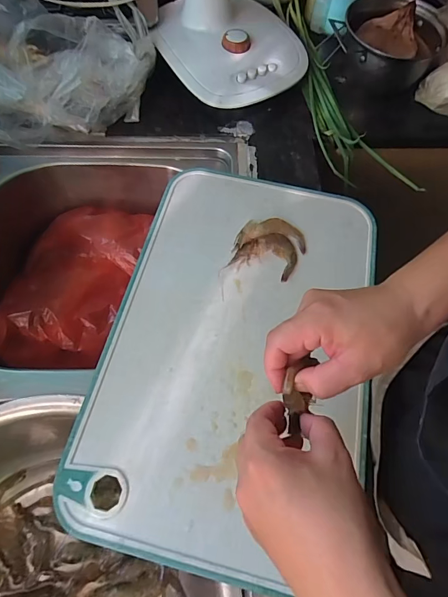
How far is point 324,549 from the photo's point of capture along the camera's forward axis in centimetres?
23.9

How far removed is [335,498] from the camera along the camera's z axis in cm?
25.4

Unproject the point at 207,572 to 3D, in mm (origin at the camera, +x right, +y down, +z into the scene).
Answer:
(-13, 220, 368)

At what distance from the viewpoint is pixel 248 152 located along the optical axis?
0.524m

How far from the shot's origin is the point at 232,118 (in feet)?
1.763

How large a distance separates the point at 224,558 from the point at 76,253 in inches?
17.28

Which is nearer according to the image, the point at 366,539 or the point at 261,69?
the point at 366,539

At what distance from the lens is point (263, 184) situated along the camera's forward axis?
19.65 inches

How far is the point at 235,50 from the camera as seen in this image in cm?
50.8

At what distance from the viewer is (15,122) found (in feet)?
1.596

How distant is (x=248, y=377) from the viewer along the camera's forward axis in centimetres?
42.2

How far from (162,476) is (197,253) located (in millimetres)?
230

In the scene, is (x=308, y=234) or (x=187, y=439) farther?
(x=308, y=234)

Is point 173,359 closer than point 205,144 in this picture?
Yes

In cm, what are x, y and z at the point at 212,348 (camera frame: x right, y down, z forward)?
(-1.2, 4.9, 43.1)

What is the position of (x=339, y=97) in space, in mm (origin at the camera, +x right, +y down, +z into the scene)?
(192, -335, 591)

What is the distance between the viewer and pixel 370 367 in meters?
0.284

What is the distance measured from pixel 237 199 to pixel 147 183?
15.7 cm

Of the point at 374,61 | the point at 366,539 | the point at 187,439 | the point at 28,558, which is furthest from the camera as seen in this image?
the point at 374,61

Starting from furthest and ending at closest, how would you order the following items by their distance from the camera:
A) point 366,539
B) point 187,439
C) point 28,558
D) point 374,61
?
1. point 374,61
2. point 28,558
3. point 187,439
4. point 366,539

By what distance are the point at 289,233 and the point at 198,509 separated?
0.297 m

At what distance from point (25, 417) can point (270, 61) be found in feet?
1.793

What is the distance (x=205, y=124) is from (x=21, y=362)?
408 mm
